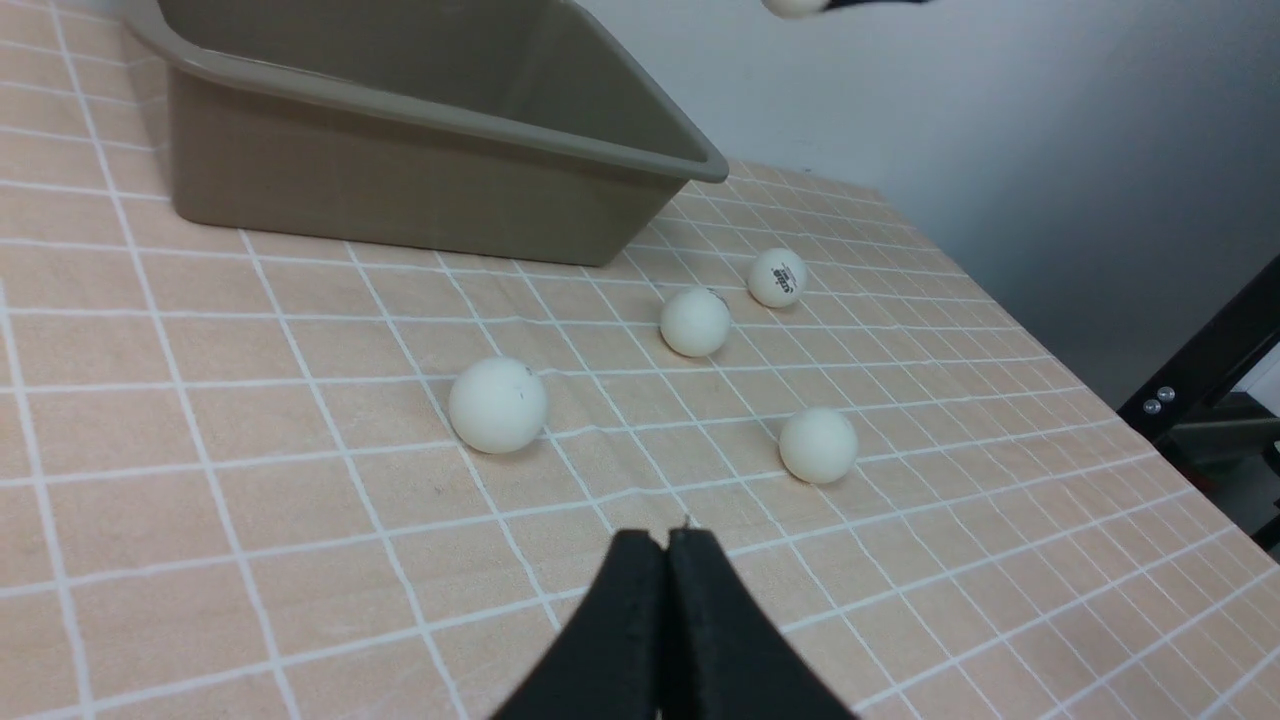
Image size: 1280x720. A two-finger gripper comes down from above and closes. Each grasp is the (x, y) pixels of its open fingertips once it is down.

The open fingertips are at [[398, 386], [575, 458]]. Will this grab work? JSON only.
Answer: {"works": true}

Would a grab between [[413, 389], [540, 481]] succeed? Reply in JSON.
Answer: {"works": true}

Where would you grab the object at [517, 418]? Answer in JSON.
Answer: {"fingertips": [[406, 401], [564, 448]]}

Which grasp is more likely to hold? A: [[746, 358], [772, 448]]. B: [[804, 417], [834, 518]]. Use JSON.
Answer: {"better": "B", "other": "finger_hits_object"}

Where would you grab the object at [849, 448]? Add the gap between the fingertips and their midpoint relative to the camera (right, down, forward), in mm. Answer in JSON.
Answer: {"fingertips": [[760, 422], [854, 498]], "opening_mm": 61, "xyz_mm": [84, 46, 466]}

